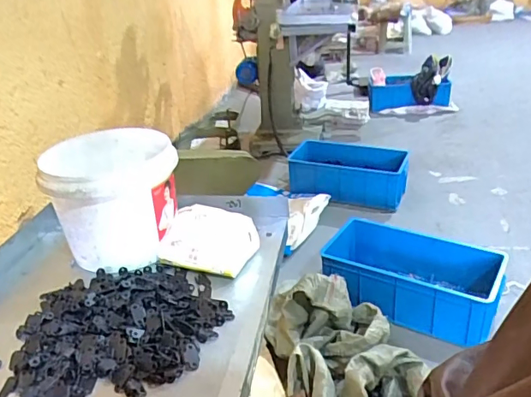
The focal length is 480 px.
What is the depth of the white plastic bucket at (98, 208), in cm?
70.9
